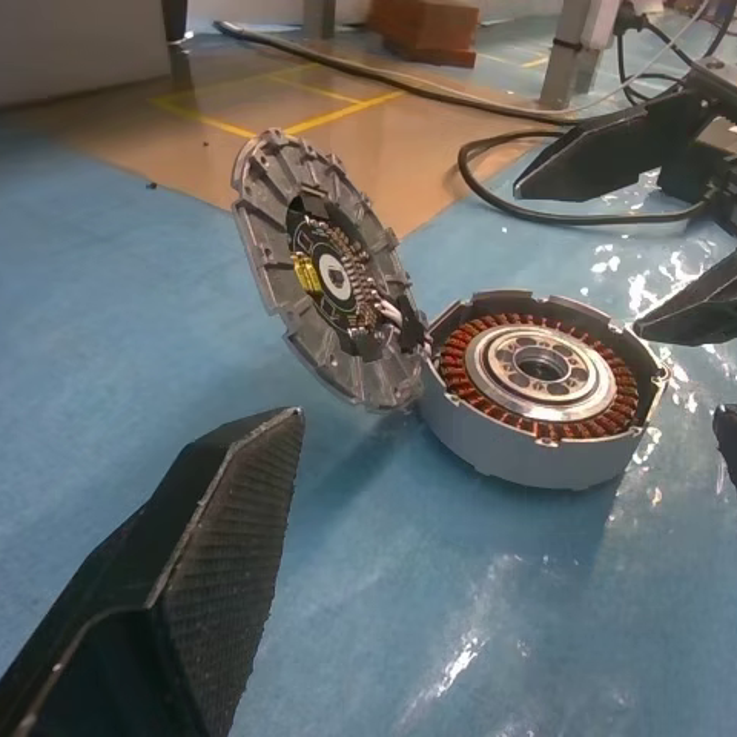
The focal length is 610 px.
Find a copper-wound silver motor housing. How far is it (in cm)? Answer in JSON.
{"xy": [538, 375], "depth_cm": 23.8}
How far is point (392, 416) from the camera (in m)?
0.236
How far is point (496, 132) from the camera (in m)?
0.573
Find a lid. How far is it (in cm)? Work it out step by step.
Pixel: (329, 275)
Opposite edges: (285, 135), (376, 409)
Apparent size = √((376 - 285)² + (409 - 135)²) = 289 px
Physical size ≈ 8.9 cm
Depth = focal length × physical size / apparent size = 610 × 8.9 / 289 = 18.8 cm
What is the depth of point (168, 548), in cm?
6.2
